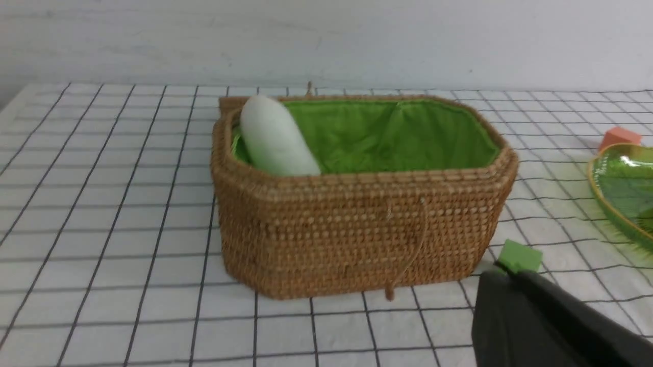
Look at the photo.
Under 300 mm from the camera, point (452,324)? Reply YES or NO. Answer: NO.
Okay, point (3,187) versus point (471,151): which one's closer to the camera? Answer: Point (471,151).
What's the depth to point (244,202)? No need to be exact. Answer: 358 mm.
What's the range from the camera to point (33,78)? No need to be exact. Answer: 754 mm.
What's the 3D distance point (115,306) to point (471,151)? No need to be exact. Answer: 355 mm.
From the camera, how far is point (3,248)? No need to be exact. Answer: 448 mm.
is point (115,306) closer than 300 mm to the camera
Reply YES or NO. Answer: NO.
